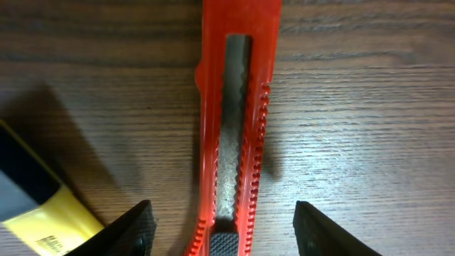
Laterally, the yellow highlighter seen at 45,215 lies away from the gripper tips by 7 centimeters left.
